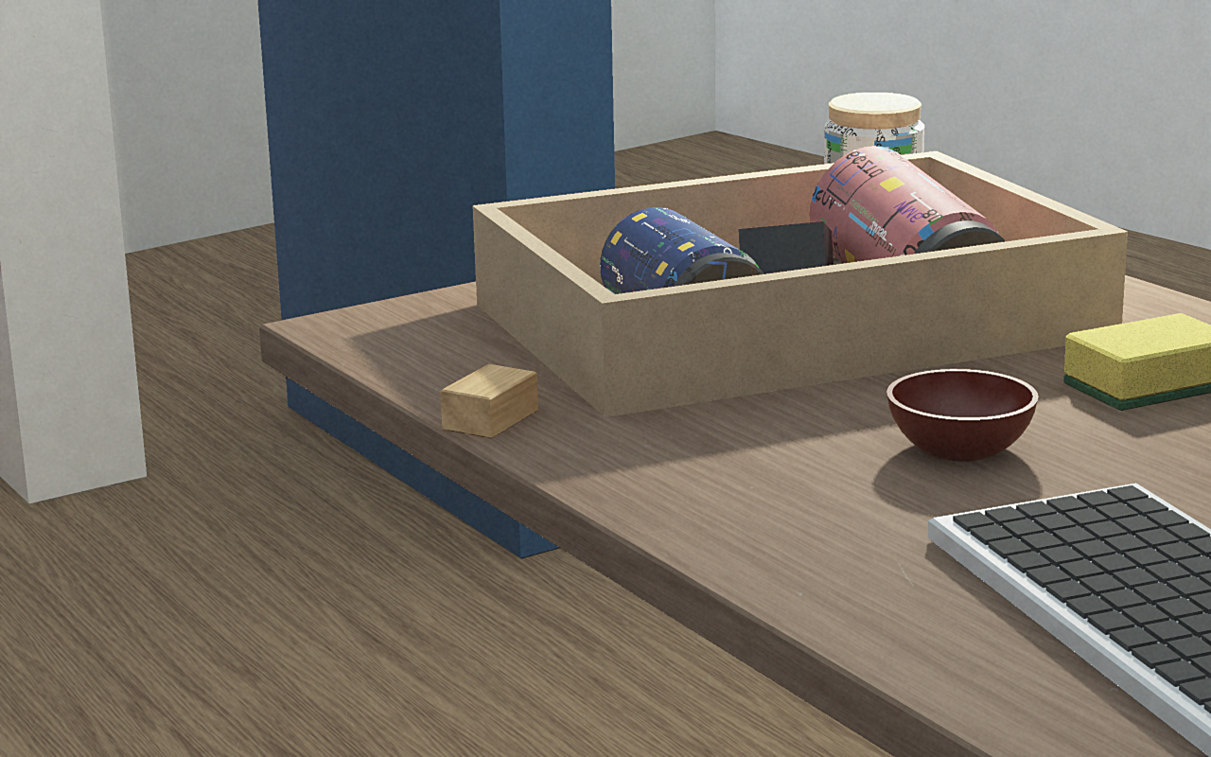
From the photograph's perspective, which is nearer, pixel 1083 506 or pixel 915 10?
pixel 1083 506

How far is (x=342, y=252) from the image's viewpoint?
148.56 inches

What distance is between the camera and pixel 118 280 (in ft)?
12.042

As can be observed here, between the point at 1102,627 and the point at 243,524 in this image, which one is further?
the point at 243,524

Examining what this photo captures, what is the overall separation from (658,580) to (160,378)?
3.281 meters

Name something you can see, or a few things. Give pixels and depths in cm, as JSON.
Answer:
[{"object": "block", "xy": [489, 400], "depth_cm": 131.6}]

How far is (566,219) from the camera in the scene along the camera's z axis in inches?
62.08

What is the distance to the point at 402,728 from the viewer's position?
292.0cm

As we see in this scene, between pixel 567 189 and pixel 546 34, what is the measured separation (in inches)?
9.53

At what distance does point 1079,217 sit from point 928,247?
0.124 m

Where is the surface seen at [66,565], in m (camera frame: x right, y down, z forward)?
(-0.860, 0.298, 3.453)

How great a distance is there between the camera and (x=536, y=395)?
1.365 meters

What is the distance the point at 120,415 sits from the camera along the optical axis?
374.0 cm

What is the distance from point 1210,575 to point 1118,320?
0.429m

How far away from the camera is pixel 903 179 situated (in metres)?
1.512

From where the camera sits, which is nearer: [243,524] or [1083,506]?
[1083,506]

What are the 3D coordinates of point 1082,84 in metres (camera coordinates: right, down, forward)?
(1.145, -0.705, 5.190)

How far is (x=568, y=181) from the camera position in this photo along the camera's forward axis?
328.9 centimetres
